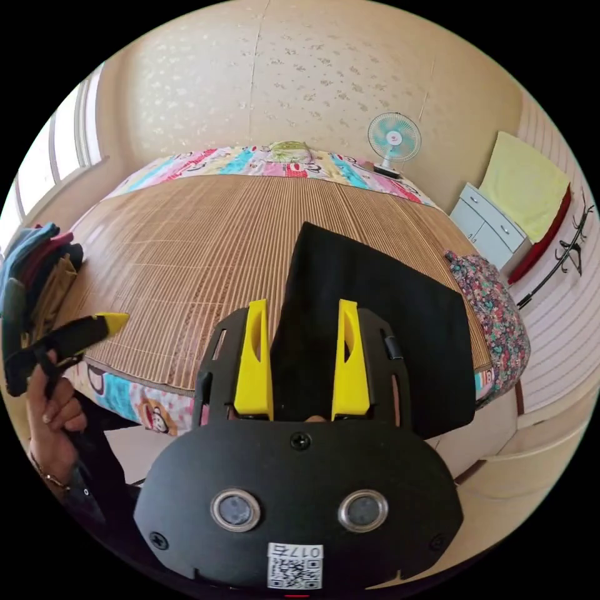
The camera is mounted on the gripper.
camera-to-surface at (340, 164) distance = 86.7 cm.
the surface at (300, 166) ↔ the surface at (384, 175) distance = 58.7 cm.
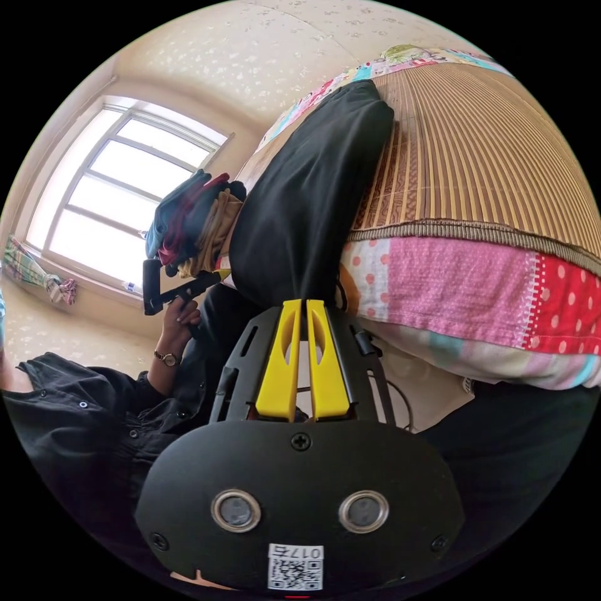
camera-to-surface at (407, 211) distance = 11.3 cm.
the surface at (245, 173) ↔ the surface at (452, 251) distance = 107.4 cm.
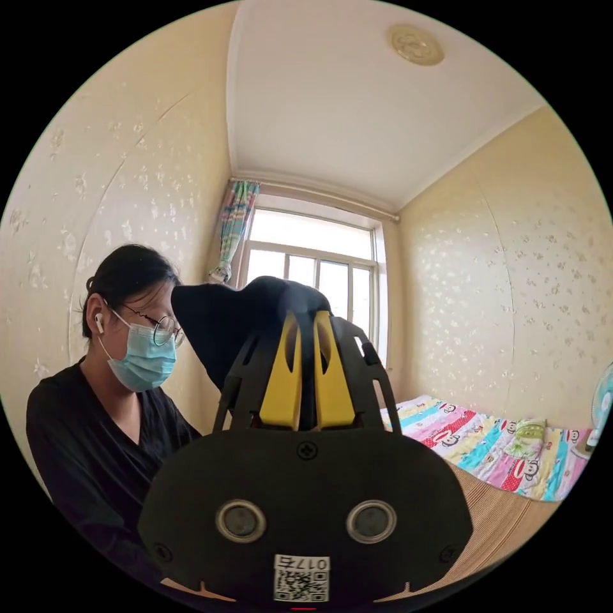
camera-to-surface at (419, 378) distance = 172.9 cm.
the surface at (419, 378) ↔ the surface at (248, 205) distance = 269.0 cm.
